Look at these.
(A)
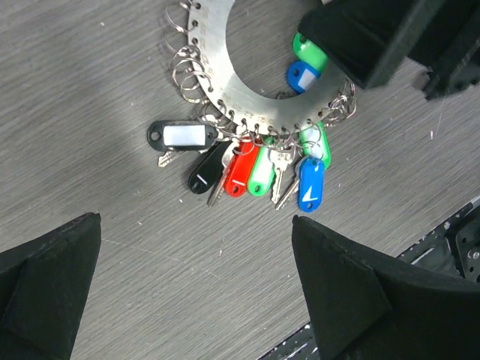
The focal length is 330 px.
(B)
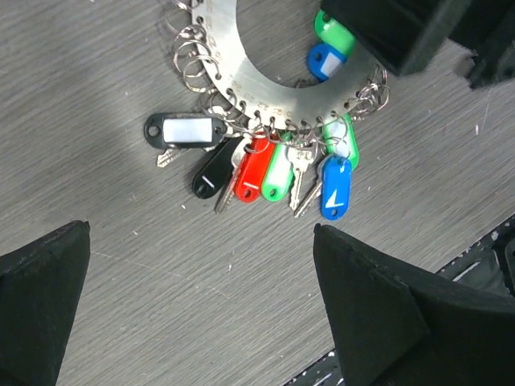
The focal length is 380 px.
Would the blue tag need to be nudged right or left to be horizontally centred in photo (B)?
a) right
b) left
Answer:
b) left
